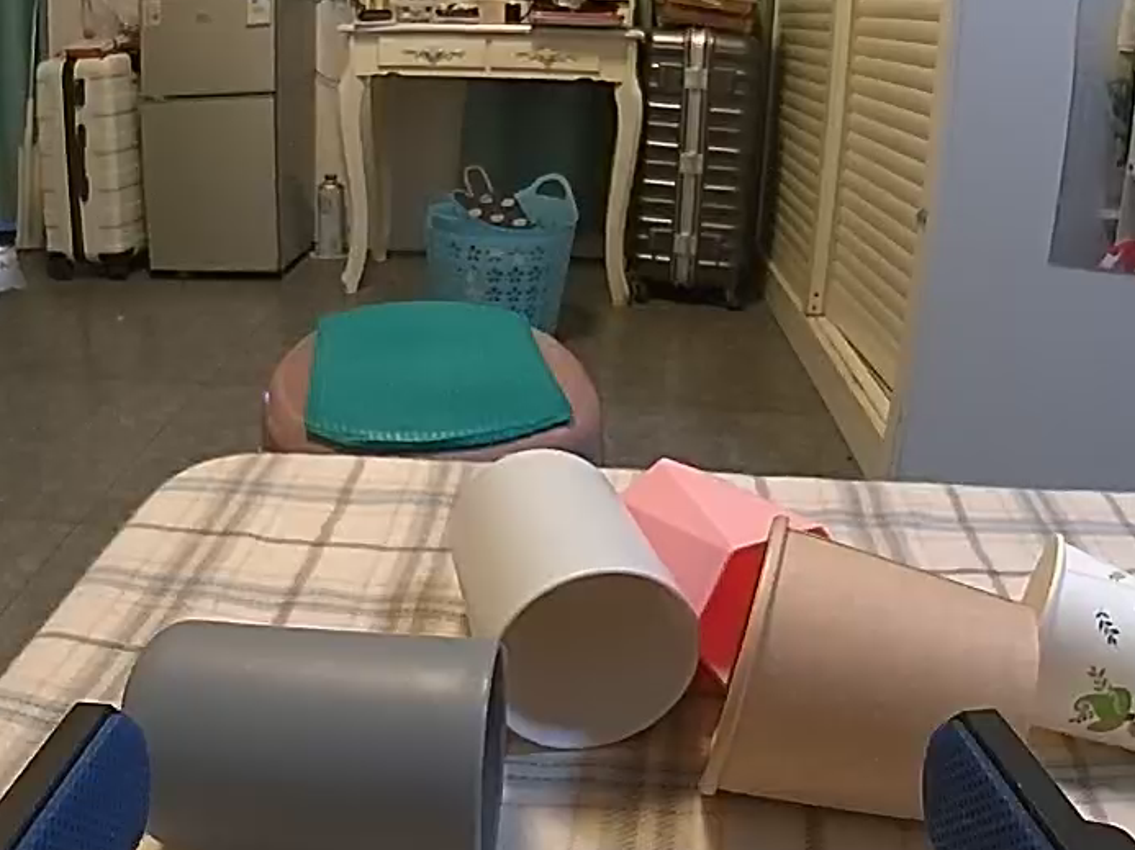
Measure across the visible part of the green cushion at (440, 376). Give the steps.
True size ≈ 18.5 cm
Endpoints: (310, 376), (552, 376)
Apparent size = 552 - 310 = 242 px
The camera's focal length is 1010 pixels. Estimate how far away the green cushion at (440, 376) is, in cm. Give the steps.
Distance = focal length · true size / apparent size = 1010 · 18.5 / 242 = 77.2 cm
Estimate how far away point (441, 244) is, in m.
2.15
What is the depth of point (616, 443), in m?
1.80
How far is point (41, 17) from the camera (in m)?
2.84
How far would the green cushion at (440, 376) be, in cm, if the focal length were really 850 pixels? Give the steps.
Distance = focal length · true size / apparent size = 850 · 18.5 / 242 = 65.0 cm
